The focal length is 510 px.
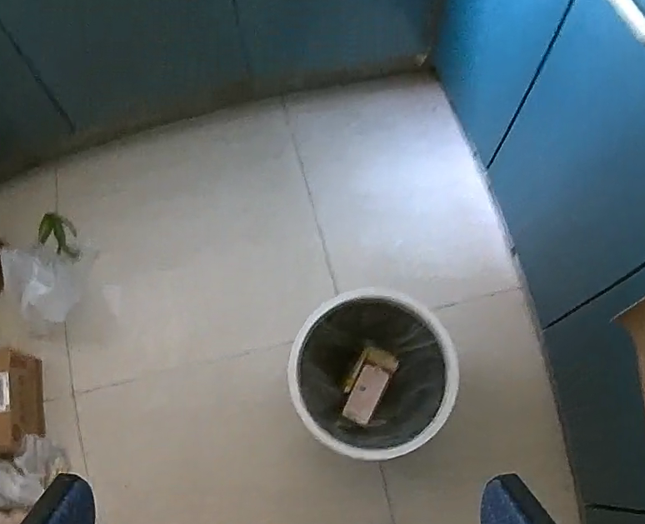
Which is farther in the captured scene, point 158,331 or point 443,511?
point 158,331

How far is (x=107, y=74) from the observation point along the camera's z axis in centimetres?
89.5

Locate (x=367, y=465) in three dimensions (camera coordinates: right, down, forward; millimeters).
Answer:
(87, 371, 876)

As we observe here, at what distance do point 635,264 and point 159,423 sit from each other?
2.805 feet

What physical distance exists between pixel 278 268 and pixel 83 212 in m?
0.48

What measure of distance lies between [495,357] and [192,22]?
85.8cm

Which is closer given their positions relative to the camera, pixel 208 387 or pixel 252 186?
pixel 208 387

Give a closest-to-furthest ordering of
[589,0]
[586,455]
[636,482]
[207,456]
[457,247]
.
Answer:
1. [589,0]
2. [636,482]
3. [586,455]
4. [207,456]
5. [457,247]

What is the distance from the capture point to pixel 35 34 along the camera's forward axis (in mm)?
730

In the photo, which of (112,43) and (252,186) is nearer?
(112,43)

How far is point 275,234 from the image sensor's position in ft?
3.41

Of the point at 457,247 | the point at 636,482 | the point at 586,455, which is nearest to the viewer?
the point at 636,482

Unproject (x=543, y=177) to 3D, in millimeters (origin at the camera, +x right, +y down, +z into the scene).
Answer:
(358, -145, 759)

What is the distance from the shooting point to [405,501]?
0.85 metres

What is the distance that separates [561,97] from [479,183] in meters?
0.44

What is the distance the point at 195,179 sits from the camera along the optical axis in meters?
1.09

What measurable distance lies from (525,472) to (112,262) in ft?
3.13

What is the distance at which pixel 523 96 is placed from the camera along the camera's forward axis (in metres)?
0.75

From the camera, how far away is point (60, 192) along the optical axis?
109.1 cm

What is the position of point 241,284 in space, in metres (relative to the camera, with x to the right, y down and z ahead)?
(-0.162, 0.044, 1.001)

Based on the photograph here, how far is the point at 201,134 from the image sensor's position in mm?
1131

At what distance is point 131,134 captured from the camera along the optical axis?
44.08 inches

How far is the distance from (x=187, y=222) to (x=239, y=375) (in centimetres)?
34.7
